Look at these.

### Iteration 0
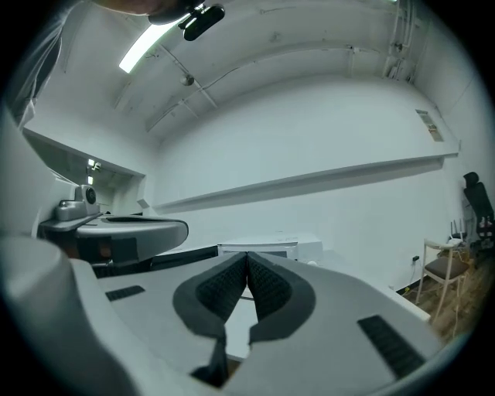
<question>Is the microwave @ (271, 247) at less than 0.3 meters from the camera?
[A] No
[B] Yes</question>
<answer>A</answer>

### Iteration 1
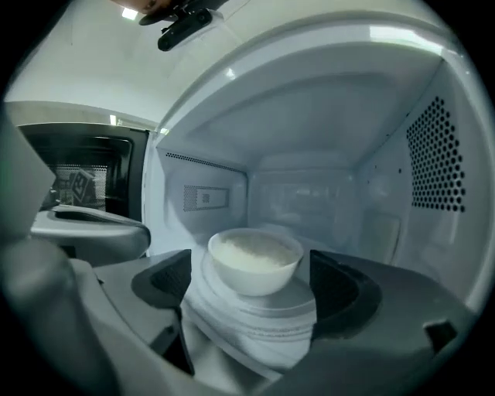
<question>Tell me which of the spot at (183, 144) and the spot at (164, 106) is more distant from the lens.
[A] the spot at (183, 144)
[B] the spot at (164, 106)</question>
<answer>B</answer>
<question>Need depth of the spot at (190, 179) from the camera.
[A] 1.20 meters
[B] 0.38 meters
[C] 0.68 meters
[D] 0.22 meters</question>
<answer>D</answer>
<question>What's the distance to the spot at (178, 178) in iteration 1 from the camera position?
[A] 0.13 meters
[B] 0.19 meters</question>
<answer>B</answer>
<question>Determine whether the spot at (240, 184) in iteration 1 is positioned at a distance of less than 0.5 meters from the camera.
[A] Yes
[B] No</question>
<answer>A</answer>
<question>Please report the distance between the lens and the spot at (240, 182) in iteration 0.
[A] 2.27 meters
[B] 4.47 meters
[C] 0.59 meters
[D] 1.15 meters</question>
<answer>D</answer>
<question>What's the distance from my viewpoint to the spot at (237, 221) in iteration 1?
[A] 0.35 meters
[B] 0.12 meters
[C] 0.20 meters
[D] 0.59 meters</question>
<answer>A</answer>
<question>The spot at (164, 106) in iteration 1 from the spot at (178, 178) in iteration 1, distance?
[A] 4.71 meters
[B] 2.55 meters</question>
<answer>B</answer>
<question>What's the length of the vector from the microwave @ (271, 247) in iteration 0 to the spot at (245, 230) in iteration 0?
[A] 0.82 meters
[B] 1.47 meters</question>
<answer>A</answer>
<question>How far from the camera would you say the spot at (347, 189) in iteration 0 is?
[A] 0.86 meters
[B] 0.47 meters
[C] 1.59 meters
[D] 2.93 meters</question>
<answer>A</answer>
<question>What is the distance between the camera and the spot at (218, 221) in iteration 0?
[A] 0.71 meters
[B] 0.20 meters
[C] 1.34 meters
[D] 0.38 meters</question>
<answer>C</answer>
